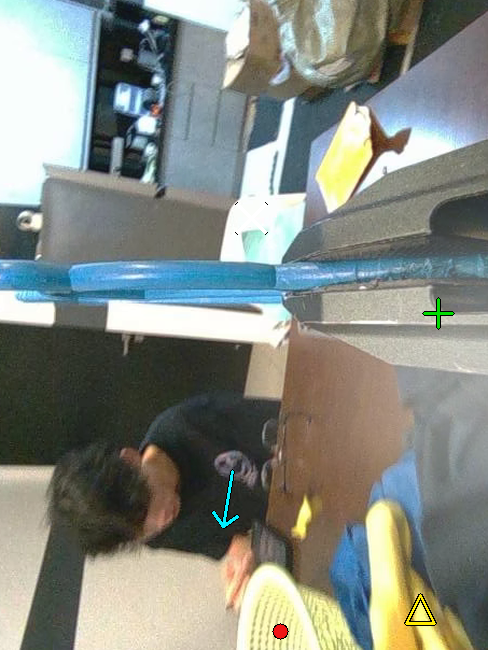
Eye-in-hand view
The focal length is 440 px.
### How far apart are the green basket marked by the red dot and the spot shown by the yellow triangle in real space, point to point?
430 mm

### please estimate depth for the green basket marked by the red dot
627 mm

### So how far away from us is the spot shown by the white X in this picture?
1070 mm

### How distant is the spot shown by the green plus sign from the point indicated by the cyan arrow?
971 mm

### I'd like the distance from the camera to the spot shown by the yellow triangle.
287 mm

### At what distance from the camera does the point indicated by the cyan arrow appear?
930 mm

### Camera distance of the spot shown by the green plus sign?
65 mm

